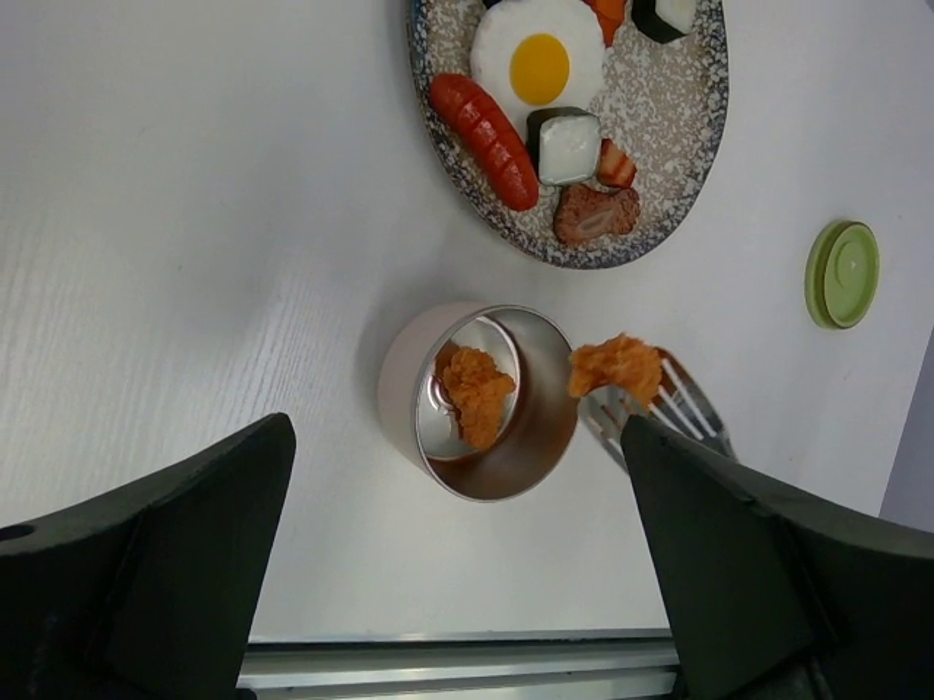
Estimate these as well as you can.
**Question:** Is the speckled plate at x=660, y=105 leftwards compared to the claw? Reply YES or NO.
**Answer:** NO

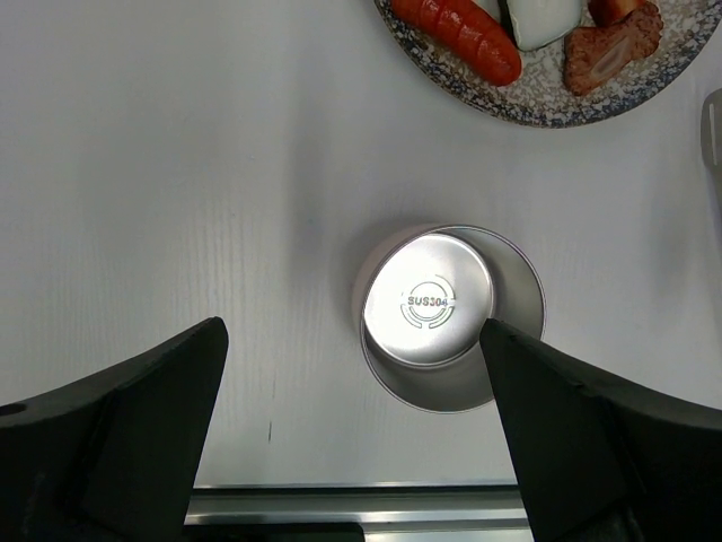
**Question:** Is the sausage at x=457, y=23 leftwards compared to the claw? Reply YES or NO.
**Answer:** NO

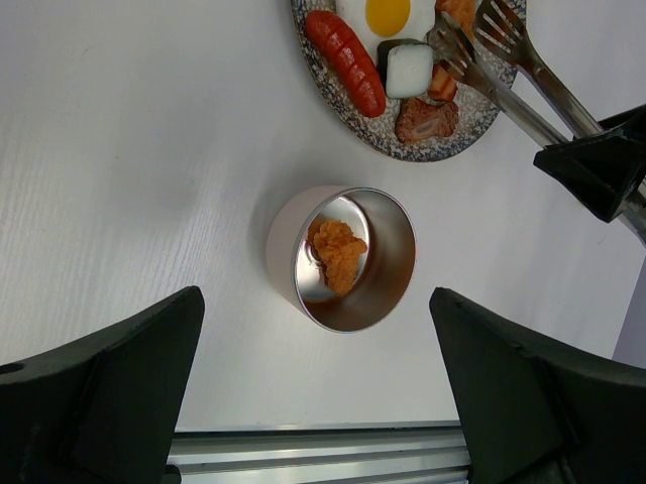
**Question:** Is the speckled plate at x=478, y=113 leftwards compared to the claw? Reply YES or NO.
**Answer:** NO

